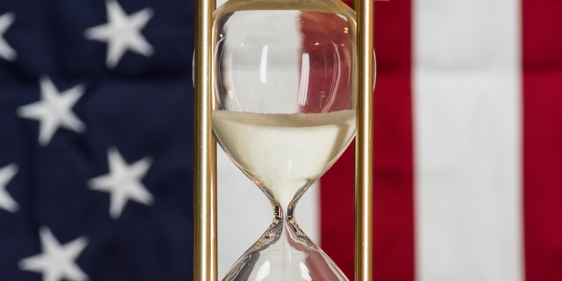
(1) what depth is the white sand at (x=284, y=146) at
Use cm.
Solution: 41.7 cm
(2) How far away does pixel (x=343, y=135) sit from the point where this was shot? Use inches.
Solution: 16.7 in
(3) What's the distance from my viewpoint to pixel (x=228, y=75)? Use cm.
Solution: 41.0 cm
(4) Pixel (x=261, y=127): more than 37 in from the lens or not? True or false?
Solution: False
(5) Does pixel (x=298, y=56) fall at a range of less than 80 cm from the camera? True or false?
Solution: True
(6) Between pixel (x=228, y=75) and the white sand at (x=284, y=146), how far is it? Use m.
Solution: 0.043 m
